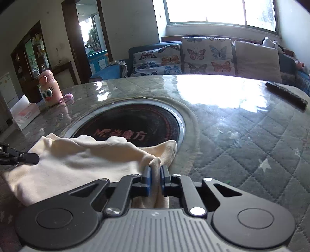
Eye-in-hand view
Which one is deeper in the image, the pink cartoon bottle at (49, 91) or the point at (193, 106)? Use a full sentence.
Of the two, the point at (193, 106) and the pink cartoon bottle at (49, 91), the farther is the pink cartoon bottle at (49, 91).

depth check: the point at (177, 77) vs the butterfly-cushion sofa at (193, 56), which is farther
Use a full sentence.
In terms of distance to the camera, between the point at (177, 77) and the butterfly-cushion sofa at (193, 56) the larger belongs to the butterfly-cushion sofa at (193, 56).

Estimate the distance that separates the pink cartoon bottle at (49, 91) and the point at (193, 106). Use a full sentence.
In the real scene, the pink cartoon bottle at (49, 91) and the point at (193, 106) are separated by 54.5 cm, point to point.

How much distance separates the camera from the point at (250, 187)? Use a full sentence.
The point at (250, 187) lies at roughly 14.2 cm from the camera.

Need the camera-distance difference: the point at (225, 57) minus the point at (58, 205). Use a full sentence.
With the point at (58, 205) set to zero depth, the point at (225, 57) sits at 127.9 cm.

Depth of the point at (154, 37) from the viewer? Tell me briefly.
The depth of the point at (154, 37) is 164.8 cm.

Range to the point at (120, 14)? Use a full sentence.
The point at (120, 14) has a depth from the camera of 147.7 cm.

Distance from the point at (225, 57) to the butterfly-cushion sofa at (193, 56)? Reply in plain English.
Straight-line distance, the butterfly-cushion sofa at (193, 56) to the point at (225, 57): 37.4 cm.

